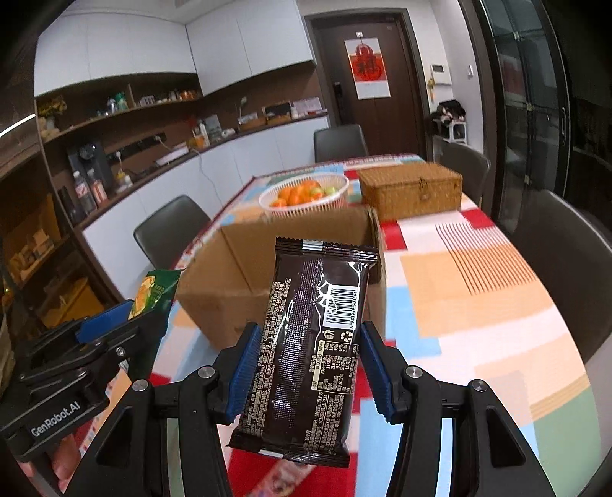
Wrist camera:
Operator: The point at (467, 110) or the point at (468, 165), farther from camera?
Robot: the point at (467, 110)
Operator: Which is the far one, the point at (443, 255) or the point at (327, 244)?
Robot: the point at (443, 255)
Operator: Checking: how far is the point at (263, 143) from my camera right now (centimeters)? Round it.
Robot: 185 centimetres
Operator: What's the depth to the point at (222, 157) (centimeters)? Round it.
Robot: 173 centimetres
Operator: The point at (292, 197) — depth (centimeters)? Round it.
Robot: 58 centimetres
Operator: If I drew a straight line from the point at (467, 110) to the point at (292, 197), how long would it be (centimeters)? Round it.
Robot: 197 centimetres
